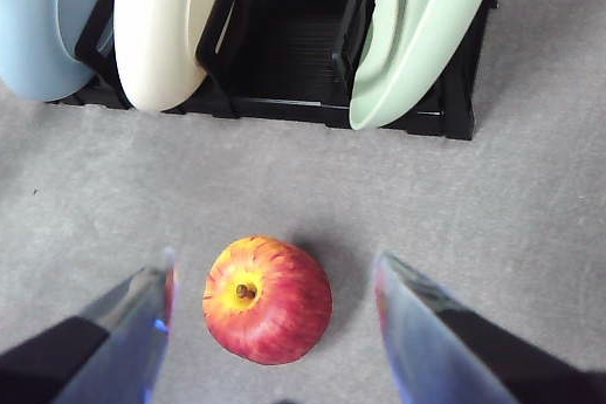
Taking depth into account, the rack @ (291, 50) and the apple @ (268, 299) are 22.0 centimetres apart.
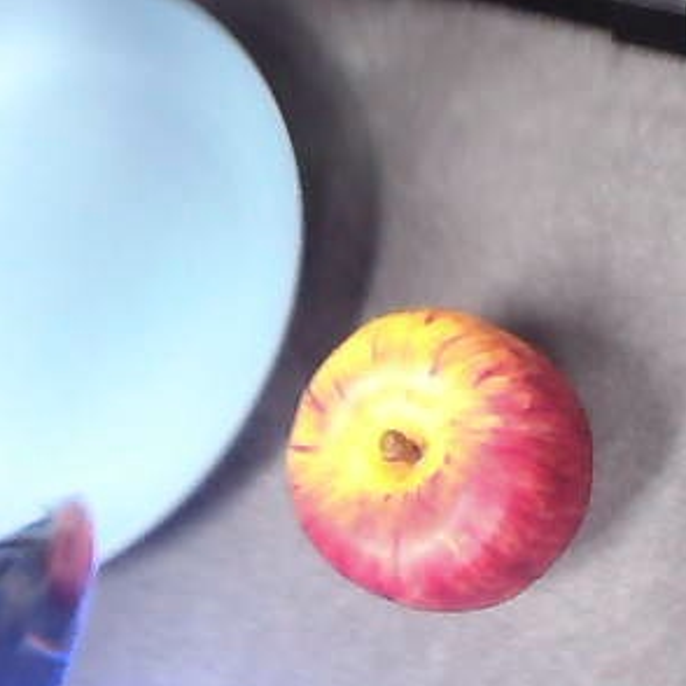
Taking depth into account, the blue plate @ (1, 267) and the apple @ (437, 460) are 19.1 centimetres apart.
